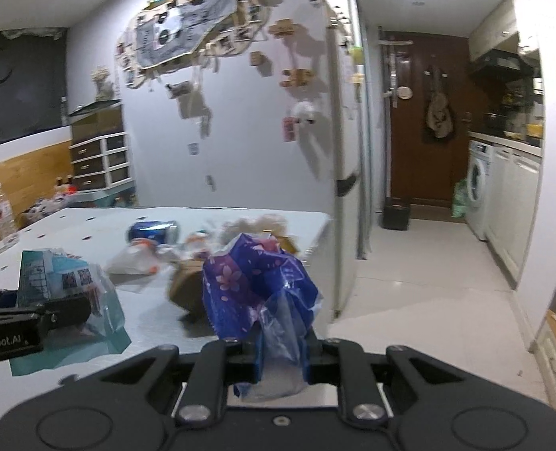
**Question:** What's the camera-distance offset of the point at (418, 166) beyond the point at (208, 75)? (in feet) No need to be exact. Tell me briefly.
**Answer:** The front-to-back separation from the point at (208, 75) back to the point at (418, 166) is 5 ft.

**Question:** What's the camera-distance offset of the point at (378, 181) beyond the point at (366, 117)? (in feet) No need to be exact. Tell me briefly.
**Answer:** The front-to-back separation from the point at (366, 117) back to the point at (378, 181) is 3 ft.

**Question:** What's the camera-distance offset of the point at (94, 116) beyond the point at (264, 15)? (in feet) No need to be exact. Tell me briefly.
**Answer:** The front-to-back separation from the point at (264, 15) back to the point at (94, 116) is 1 ft.

